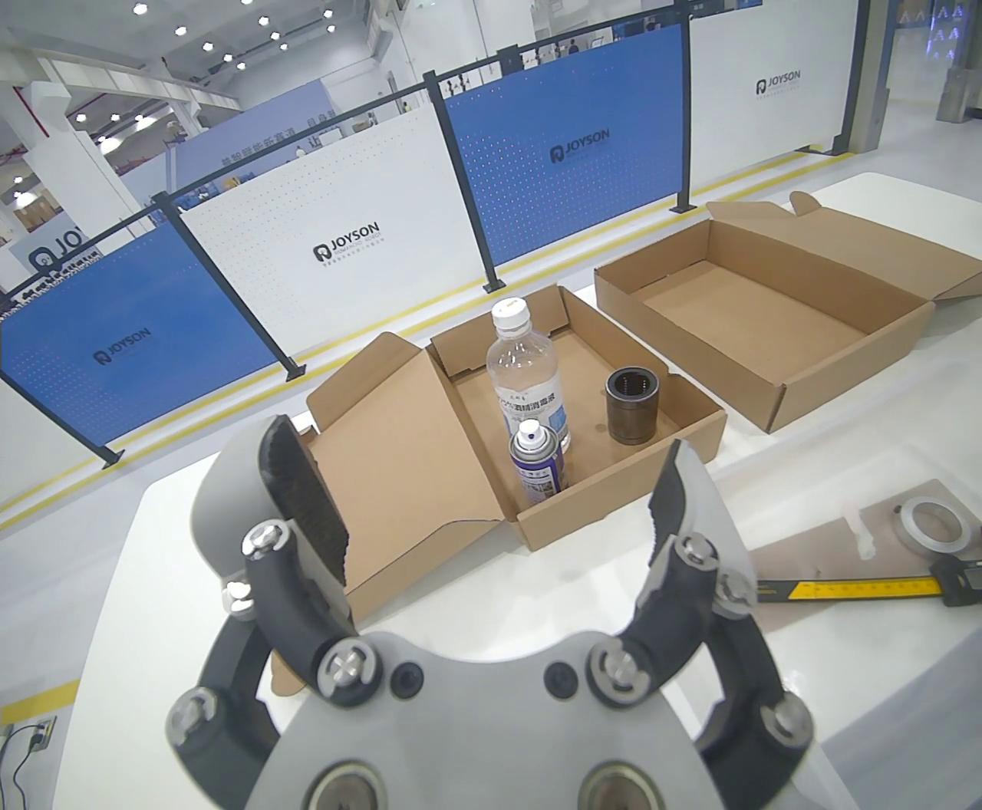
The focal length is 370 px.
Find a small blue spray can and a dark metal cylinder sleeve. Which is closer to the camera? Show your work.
Small blue spray can: at (537, 461), depth ≈ 30.4 cm
Dark metal cylinder sleeve: at (633, 403), depth ≈ 35.0 cm
Comparison: 30.4 < 35.0
Answer: small blue spray can
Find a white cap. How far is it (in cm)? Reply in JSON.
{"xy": [511, 315], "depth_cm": 29.8}
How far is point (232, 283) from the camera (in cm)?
208.7
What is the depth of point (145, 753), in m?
0.307
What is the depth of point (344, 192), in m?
1.974
